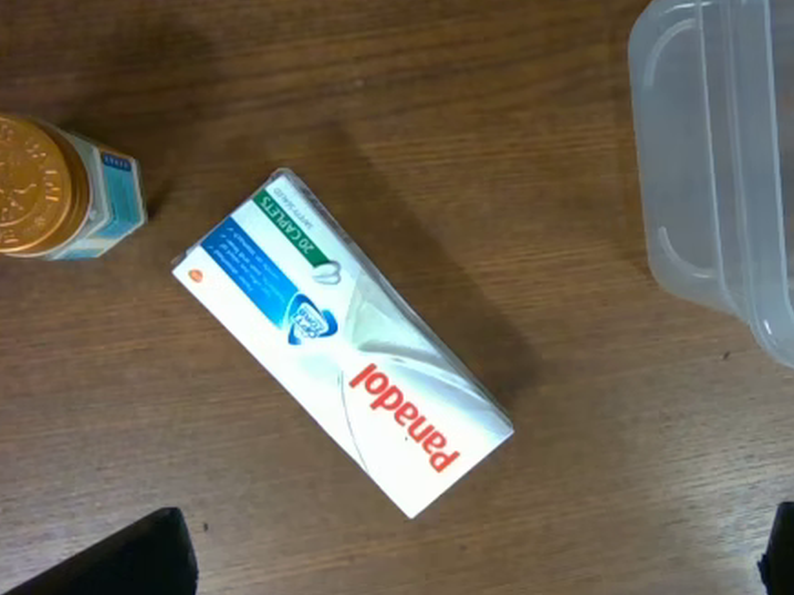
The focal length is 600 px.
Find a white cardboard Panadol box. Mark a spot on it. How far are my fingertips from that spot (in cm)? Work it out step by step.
Where the fingertips would meet: at (480, 538), depth ≈ 9.5 cm
White cardboard Panadol box: at (291, 287), depth ≈ 19.7 cm
Forward = object depth - fingertip depth = 19.7 - 9.5 = 10.2 cm
Right of the fingertips ≈ -6.4 cm
Down from the fingertips ≈ -4.7 cm
Total distance = √(forward² + right² + down²) = √(10.2² + (-6.4)² + (-4.7)²) = 12.9 cm
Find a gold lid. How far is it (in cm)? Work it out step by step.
Location: (6, 187)
Opposite edges: (7, 115), (7, 252)
Size in pixels = 252 - 115 = 137 px
Actual size ≈ 3.8 cm
Distance = focal length · actual size / size in pixels = 600 · 3.8 / 137 = 16.6 cm
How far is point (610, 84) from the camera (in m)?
0.23
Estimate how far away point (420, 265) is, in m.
0.23
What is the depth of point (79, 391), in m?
0.22
